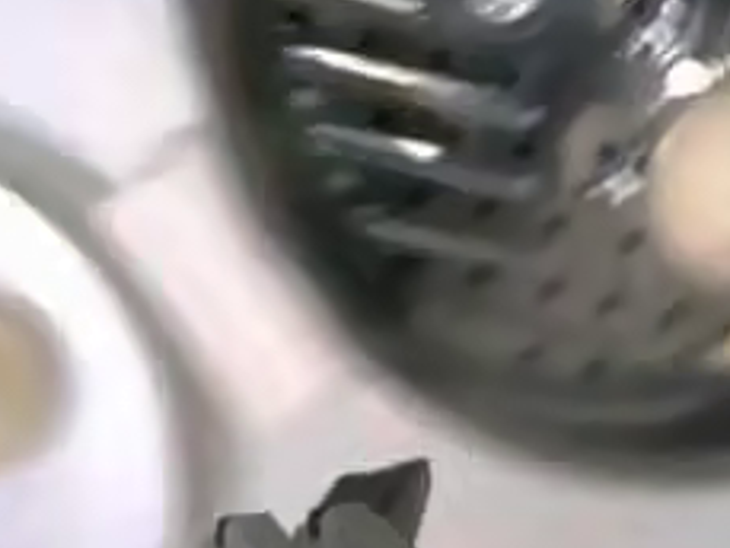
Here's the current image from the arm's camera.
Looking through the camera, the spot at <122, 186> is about 491 mm away.
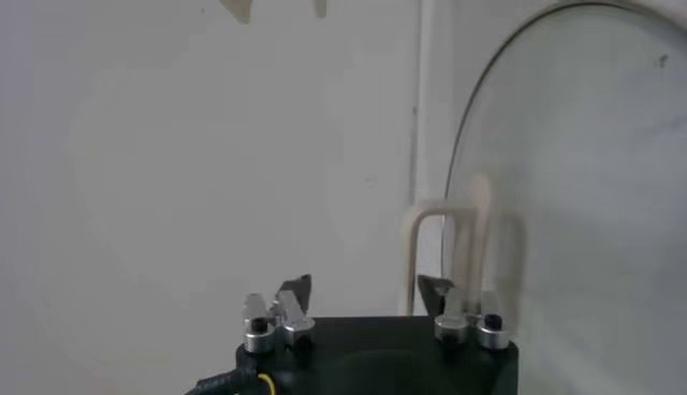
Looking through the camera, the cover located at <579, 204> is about 155 mm away.
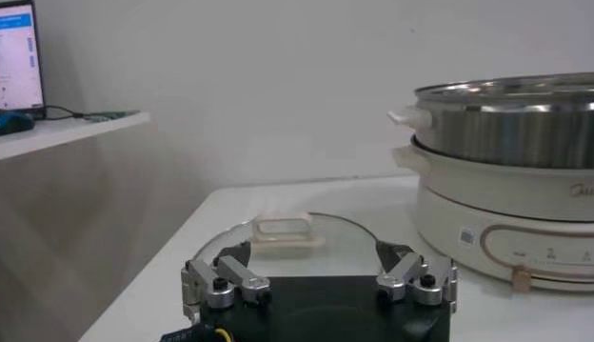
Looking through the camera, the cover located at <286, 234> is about 460 mm away.
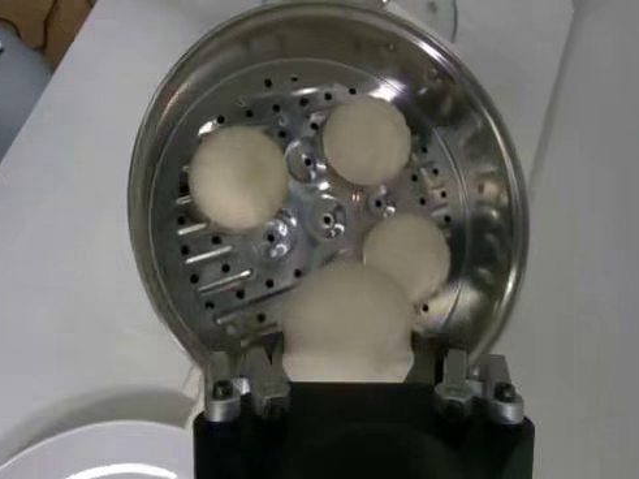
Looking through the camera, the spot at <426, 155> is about 399 mm away.
